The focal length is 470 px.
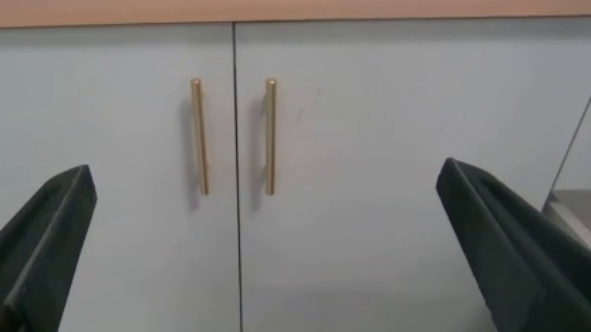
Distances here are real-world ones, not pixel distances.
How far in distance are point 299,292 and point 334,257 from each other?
0.272ft

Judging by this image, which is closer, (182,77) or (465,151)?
(182,77)

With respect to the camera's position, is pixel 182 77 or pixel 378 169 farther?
pixel 378 169

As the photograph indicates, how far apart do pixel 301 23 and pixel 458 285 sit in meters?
0.44

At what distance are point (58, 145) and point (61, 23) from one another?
0.14 metres

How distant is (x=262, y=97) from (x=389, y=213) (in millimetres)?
228

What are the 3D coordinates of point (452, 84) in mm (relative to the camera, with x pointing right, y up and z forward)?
(163, 85, 519)

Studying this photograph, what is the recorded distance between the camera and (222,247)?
2.013ft

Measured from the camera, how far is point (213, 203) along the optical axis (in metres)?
0.58

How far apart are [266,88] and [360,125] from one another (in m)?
0.12

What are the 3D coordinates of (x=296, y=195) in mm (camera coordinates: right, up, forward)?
(0, -36, 578)

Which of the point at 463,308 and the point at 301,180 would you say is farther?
the point at 463,308

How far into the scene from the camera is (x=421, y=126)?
1.782 feet

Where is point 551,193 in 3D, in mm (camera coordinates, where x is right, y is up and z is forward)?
(314, -36, 616)

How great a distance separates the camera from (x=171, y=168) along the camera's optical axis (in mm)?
542

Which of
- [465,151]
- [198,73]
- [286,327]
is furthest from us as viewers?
[286,327]

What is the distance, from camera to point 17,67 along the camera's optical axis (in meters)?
0.46

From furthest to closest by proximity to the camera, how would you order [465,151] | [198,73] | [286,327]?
1. [286,327]
2. [465,151]
3. [198,73]

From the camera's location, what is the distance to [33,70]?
465 mm

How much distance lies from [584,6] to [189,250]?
506mm

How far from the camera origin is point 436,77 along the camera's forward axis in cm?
51.4

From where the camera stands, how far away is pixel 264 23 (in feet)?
1.52

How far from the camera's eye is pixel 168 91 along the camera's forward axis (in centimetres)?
49.1
